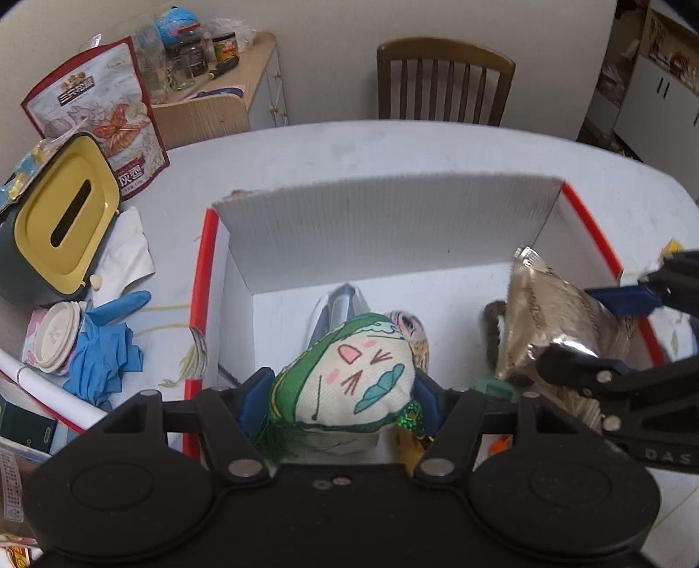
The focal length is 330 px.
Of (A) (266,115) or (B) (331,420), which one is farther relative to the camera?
(A) (266,115)

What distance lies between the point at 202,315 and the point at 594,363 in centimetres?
19.3

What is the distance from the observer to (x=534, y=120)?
3.340 feet

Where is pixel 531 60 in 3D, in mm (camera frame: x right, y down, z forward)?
(684, -863, 794)

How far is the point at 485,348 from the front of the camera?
0.816ft

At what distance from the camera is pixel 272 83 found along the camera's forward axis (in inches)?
27.31

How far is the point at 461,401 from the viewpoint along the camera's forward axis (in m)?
0.09

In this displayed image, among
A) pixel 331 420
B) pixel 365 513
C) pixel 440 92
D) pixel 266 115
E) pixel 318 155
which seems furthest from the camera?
pixel 440 92

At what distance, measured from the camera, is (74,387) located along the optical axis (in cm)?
21.5

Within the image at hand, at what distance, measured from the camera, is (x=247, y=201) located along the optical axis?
0.664 feet

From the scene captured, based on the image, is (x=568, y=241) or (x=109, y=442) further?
(x=568, y=241)

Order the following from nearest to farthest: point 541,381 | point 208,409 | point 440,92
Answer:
1. point 208,409
2. point 541,381
3. point 440,92

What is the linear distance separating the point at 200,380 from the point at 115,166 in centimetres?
37.8

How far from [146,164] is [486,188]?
0.43 metres

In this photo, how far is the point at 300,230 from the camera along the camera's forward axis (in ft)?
0.76

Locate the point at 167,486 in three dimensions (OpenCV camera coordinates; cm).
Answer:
(-3.3, 3.6, 4.8)

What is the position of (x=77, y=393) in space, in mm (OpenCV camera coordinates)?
(-241, 87, 214)

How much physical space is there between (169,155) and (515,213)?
0.49m

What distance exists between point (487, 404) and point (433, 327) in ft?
0.57

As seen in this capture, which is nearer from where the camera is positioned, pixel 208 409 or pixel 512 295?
pixel 208 409

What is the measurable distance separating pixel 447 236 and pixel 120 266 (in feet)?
1.13

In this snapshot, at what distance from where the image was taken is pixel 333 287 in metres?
0.29

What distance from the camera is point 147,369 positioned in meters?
0.25
